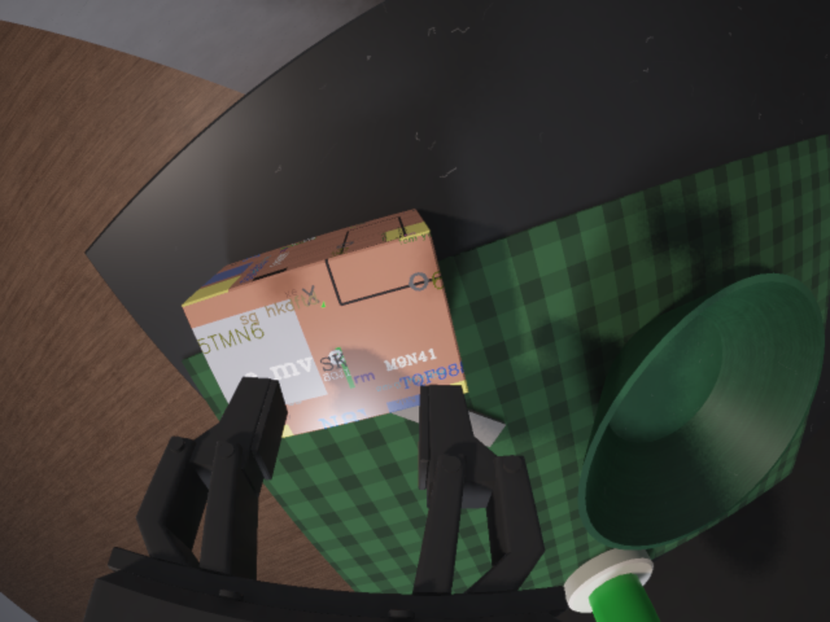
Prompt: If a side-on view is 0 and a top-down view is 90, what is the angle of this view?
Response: 68 deg.

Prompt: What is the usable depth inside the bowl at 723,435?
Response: 6 centimeters.

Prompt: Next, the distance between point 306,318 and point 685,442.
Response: 27 centimeters.

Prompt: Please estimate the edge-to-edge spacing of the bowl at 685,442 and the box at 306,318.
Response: 6 centimeters.

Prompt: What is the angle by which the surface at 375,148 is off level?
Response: 0 deg.

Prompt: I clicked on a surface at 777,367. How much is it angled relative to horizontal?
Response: 56 deg.

